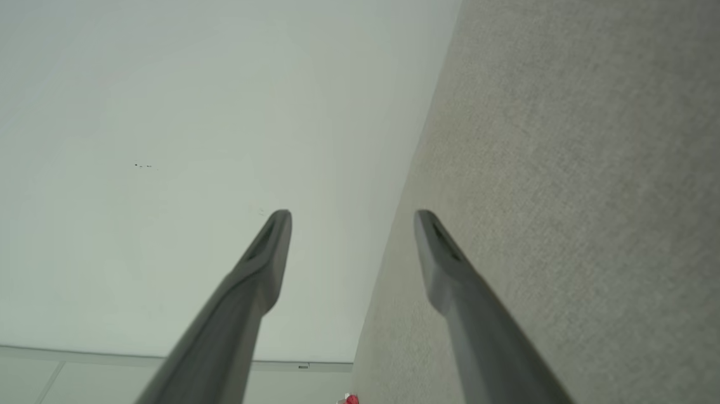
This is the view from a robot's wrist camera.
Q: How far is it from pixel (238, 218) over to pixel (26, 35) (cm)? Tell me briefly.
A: roughly 50.6cm
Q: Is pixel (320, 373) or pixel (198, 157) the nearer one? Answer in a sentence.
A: The closer one is pixel (198, 157).
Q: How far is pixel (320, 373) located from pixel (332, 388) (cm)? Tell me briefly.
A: Estimated: 6.6cm.
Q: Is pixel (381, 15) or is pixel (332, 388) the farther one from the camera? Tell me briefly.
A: Probably pixel (332, 388).
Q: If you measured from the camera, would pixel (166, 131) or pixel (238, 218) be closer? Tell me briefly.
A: Pixel (166, 131), by the look of it.
